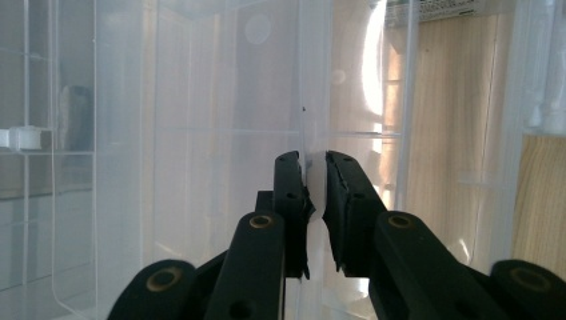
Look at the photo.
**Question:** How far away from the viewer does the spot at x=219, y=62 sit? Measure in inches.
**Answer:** Along the camera's viewing axis, the spot at x=219, y=62 is 7.6 in out.

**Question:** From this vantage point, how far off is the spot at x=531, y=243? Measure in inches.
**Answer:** Looking through the camera, the spot at x=531, y=243 is about 8.2 in away.

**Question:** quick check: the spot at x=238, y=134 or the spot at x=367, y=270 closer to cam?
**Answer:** In this photo, of the spot at x=238, y=134 and the spot at x=367, y=270, the one closer to the camera is the spot at x=367, y=270.

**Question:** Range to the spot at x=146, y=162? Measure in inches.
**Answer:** The distance between the lens and the spot at x=146, y=162 is 9.1 in.

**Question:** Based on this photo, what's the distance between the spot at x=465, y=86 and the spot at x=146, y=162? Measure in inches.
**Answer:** distance from the spot at x=465, y=86 to the spot at x=146, y=162 is roughly 10.2 in

